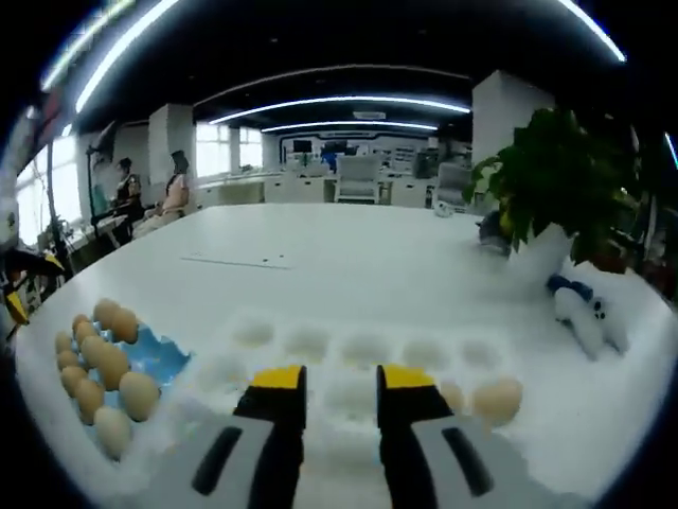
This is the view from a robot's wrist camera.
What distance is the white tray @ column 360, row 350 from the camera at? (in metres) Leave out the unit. 0.2
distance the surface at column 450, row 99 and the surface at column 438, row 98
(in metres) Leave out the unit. 0.3
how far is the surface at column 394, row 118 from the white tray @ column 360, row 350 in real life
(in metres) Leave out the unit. 6.6
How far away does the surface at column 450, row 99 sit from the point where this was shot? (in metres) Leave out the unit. 3.3
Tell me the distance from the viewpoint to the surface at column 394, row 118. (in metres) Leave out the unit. 5.2
